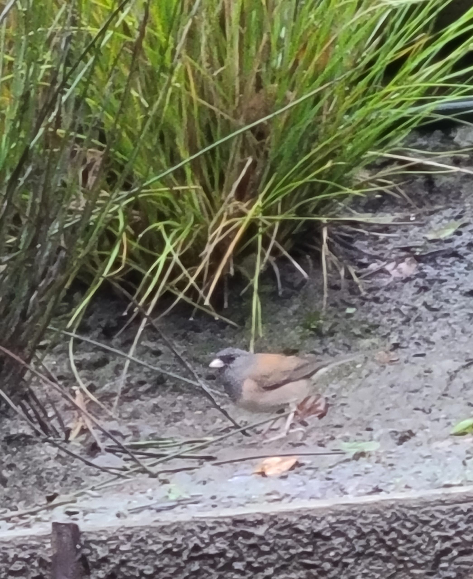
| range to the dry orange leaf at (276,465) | 40.9 in |
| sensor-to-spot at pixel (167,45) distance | 46.6 in |
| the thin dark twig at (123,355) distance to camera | 41.3 in |
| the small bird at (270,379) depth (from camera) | 47.1 in |
